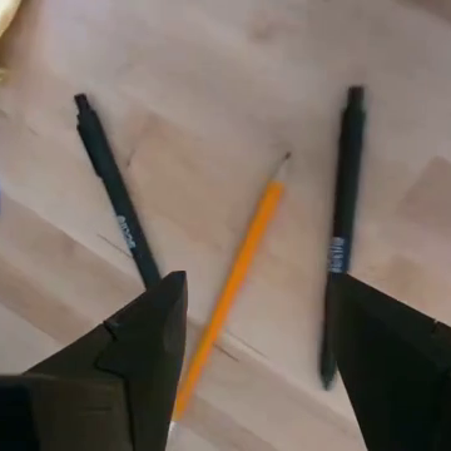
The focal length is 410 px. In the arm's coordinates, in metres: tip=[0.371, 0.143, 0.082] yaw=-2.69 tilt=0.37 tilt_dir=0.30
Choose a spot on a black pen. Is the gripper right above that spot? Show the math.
Black pen: at (92, 130)
Spot straight below the gripper: (316, 208)
Error right in the image ≈ -0.112 m
Error up in the image ≈ 0.032 m
Image right, in the arm's axes = (cos(yaw), sin(yaw)) = (cos(-2.69), sin(-2.69)) = (-0.900, -0.436)
Image up, in the arm's axes = (-sin(yaw), cos(yaw)) = (0.436, -0.900)
Move = error right × image right + error up × image up = -0.112 × (-0.900, -0.436) + 0.032 × (0.436, -0.900) = (0.115, 0.020) m
Goal = tip + move = (0.371, 0.143) + (0.115, 0.020) = (0.486, 0.163) m
Distance to move = √(0.115² + 0.020²) = 0.117 m
Lined up (within 0.02 m)? 0.117 ≥ 0.02, so no
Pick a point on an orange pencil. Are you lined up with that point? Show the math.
Orange pencil: at (274, 187)
Spot straight below the gripper: (316, 208)
Error right in the image ≈ -0.019 m
Error up in the image ≈ 0.009 m
Image right, in the arm's axes = (cos(yaw), sin(yaw)) = (cos(-2.69), sin(-2.69)) = (-0.900, -0.436)
Image up, in the arm's axes = (-sin(yaw), cos(yaw)) = (0.436, -0.900)
Move = error right × image right + error up × image up = -0.019 × (-0.900, -0.436) + 0.009 × (0.436, -0.900) = (0.021, 0.000) m
Goal = tip + move = (0.371, 0.143) + (0.021, 0.000) = (0.392, 0.143) m
Distance to move = √(0.021² + 0.000²) = 0.021 m
Lined up (within 0.02 m)? 0.021 ≥ 0.02, so no
